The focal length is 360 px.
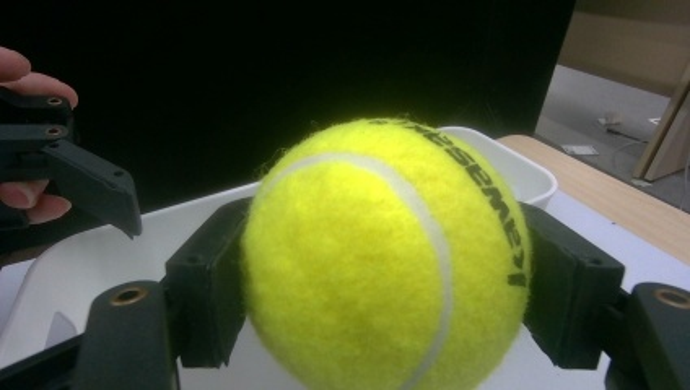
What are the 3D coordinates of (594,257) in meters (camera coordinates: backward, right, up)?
(-0.067, 0.048, -0.012)

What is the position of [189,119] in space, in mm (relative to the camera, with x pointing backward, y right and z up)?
(-870, -382, 186)

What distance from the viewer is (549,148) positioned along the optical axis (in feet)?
1.512

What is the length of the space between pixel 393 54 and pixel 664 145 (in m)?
1.171

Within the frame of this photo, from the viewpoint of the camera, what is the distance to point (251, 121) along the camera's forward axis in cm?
93.9

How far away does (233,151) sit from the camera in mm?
967

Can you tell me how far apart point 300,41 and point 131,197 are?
2.799 ft

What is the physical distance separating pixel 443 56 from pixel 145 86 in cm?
84.9

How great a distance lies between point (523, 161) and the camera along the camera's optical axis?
0.737 feet

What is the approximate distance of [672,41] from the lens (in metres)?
1.244

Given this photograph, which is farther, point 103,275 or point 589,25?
point 589,25

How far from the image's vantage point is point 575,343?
6.7 cm

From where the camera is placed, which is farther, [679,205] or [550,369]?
[679,205]

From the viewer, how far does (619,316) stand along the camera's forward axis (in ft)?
0.205

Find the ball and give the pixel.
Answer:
[383,260]

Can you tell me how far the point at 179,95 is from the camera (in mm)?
832

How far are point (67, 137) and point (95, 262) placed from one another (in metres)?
0.099

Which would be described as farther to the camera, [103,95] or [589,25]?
[589,25]
